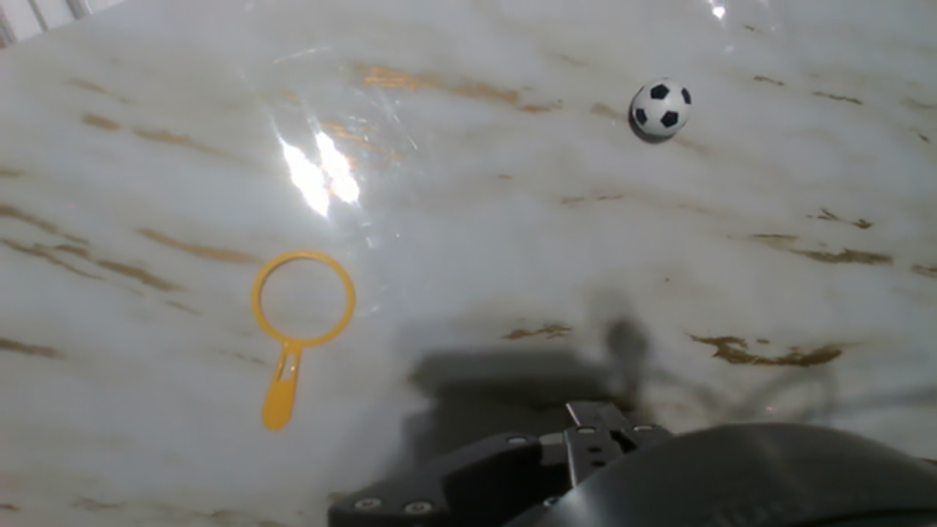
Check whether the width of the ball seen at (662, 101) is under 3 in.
yes
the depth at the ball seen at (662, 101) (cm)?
It's roughly 40.4 cm from the lens.
